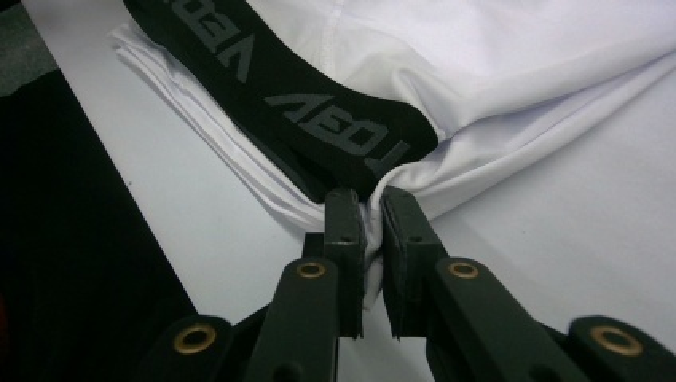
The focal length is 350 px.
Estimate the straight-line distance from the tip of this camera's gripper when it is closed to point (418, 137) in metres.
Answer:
0.032

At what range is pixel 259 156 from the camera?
124 millimetres

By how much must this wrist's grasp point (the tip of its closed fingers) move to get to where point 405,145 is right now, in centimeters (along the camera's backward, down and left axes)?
(-0.6, -2.2, -1.5)

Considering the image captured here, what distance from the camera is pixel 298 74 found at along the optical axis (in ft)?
0.485

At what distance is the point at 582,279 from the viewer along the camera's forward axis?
112 mm

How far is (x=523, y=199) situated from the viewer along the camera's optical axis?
0.125 meters

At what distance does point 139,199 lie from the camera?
13.8 centimetres

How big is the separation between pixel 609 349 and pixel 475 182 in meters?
0.062

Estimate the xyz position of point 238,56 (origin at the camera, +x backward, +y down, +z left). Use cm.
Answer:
(-15.8, -6.1, 4.5)

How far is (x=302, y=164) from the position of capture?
114 mm

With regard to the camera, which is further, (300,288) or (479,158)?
(479,158)

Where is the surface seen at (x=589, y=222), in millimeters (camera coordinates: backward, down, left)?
(-120, 11, -88)

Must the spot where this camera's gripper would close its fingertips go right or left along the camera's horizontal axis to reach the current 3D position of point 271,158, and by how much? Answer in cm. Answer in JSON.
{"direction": "left", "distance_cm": 3.2}

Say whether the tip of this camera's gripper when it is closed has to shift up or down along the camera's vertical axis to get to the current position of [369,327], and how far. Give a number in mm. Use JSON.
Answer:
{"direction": "down", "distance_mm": 33}

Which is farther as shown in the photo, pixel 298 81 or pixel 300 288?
pixel 298 81

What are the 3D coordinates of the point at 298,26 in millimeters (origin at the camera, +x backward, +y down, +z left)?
(-173, -83, 19)

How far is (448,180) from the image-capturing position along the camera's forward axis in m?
0.109

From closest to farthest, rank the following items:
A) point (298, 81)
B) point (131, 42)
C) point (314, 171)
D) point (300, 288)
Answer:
point (300, 288)
point (314, 171)
point (298, 81)
point (131, 42)

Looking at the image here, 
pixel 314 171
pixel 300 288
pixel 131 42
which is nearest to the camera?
pixel 300 288

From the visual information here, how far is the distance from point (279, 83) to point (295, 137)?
1.42 inches

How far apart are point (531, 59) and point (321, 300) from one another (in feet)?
0.446

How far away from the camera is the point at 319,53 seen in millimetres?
164

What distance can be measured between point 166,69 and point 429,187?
0.139m

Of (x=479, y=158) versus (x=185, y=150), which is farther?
(x=185, y=150)

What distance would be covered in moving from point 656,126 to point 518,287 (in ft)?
0.302

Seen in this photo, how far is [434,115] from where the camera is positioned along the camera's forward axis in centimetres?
12.9

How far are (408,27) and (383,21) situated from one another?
15 millimetres
